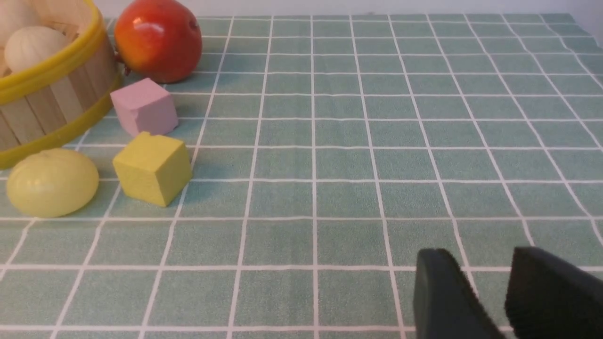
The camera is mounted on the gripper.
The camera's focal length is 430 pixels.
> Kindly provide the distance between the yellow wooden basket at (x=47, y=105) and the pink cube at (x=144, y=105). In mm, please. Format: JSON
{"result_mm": 74}
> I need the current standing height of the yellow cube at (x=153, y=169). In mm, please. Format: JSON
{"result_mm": 36}
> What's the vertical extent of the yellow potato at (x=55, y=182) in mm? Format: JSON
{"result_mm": 39}
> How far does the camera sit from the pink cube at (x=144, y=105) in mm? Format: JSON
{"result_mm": 340}
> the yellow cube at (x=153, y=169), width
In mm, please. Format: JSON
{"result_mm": 54}
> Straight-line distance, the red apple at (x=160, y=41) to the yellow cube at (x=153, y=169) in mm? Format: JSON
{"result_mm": 152}
